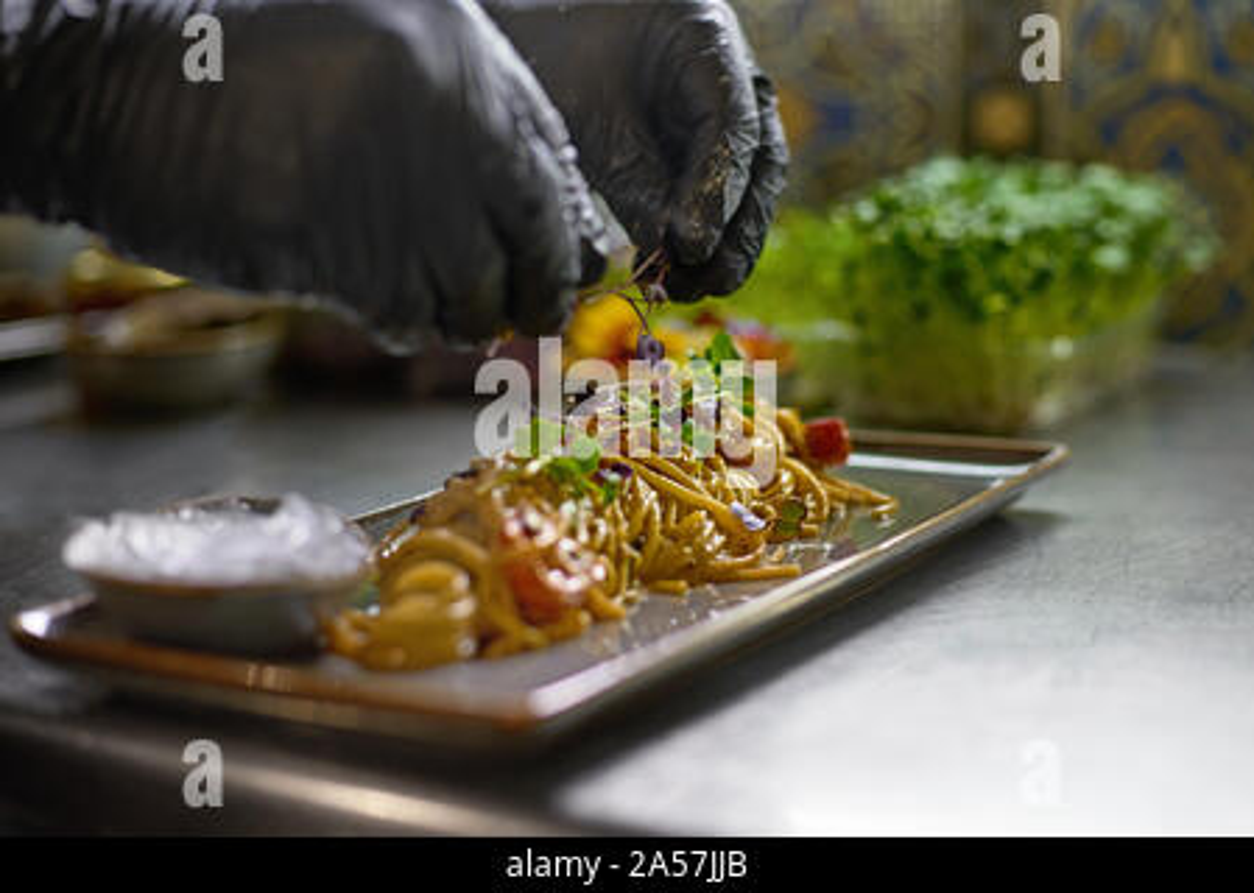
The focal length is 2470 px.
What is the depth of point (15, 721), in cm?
68.1
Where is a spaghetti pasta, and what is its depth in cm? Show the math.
Pixel: (590, 542)
Endpoints: (328, 626), (892, 498)
Apparent size = √((892 − 328)² + (626 − 498)²) = 578 px
Physical size ≈ 17.3 cm
Depth = focal length × physical size ÷ apparent size = 2470 × 17.3 ÷ 578 = 73.9 cm
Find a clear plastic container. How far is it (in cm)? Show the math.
Pixel: (964, 375)
Endpoints: (783, 383), (1146, 366)
Apparent size = √((1146 − 783)² + (383 − 366)²) = 363 px
Physical size ≈ 16.9 cm
Depth = focal length × physical size ÷ apparent size = 2470 × 16.9 ÷ 363 = 115.0 cm
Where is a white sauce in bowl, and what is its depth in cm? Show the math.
Pixel: (222, 545)
Endpoints: (62, 551), (367, 542)
Apparent size = √((367 − 62)² + (551 − 542)²) = 305 px
Physical size ≈ 8.5 cm
Depth = focal length × physical size ÷ apparent size = 2470 × 8.5 ÷ 305 = 68.8 cm
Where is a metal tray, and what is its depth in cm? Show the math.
Pixel: (590, 659)
Endpoints: (20, 643), (1059, 459)
Apparent size = √((1059 − 20)² + (643 − 459)²) = 1055 px
Physical size ≈ 29.1 cm
Depth = focal length × physical size ÷ apparent size = 2470 × 29.1 ÷ 1055 = 68.1 cm
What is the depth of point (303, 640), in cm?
68.0
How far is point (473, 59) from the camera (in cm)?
64.9
